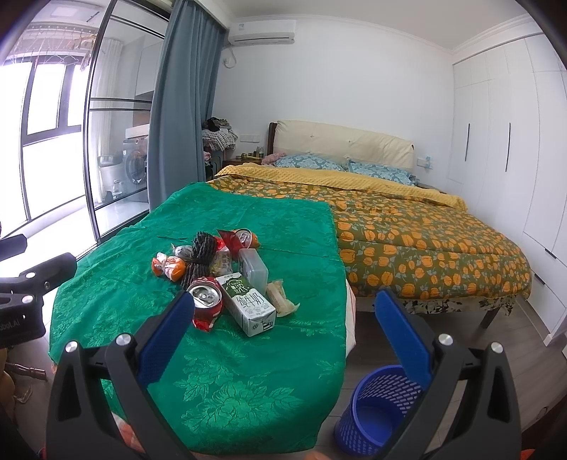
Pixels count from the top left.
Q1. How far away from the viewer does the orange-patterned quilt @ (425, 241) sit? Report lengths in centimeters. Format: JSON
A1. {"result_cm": 66.6}

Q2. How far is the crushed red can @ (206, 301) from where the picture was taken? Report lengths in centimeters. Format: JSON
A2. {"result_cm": 28.3}

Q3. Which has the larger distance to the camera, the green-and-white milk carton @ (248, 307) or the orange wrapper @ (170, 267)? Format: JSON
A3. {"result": "orange wrapper"}

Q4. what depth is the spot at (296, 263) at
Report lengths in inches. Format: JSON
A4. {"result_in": 19.5}

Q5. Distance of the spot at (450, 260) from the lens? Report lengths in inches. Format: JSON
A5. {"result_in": 23.9}

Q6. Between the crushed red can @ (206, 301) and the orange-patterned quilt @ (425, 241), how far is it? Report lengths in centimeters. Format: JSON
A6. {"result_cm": 73.3}

